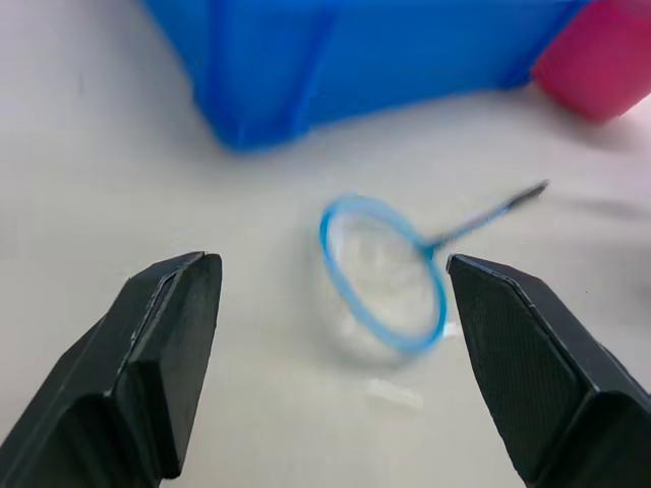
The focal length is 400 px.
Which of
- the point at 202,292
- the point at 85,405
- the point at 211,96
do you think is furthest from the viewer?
the point at 211,96

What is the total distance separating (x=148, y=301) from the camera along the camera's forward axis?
67 mm

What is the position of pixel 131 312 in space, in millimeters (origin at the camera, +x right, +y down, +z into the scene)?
(-31, 11, 65)

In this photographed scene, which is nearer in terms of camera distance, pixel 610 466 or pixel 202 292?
pixel 610 466

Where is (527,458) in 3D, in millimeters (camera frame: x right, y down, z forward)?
(35, 37, 68)

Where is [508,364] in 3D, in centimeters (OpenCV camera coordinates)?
(3.4, 2.2, 7.2)

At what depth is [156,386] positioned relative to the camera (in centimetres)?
6.0

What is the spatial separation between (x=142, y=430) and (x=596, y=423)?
6.6 centimetres

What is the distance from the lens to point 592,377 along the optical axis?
0.182 ft

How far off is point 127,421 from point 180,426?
13 millimetres

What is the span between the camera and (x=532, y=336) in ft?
0.211

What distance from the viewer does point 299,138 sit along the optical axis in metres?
0.214

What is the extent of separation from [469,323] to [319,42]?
5.22 inches

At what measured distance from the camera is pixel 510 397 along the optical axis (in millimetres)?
73

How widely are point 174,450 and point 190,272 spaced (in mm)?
31

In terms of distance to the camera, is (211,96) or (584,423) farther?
(211,96)

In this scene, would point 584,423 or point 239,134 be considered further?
point 239,134

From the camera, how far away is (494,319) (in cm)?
7.6

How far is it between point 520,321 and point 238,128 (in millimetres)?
153

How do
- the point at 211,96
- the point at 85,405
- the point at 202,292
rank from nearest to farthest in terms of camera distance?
the point at 85,405 → the point at 202,292 → the point at 211,96

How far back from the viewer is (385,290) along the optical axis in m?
0.175

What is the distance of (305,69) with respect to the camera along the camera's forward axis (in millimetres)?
175

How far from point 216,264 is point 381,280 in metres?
0.096
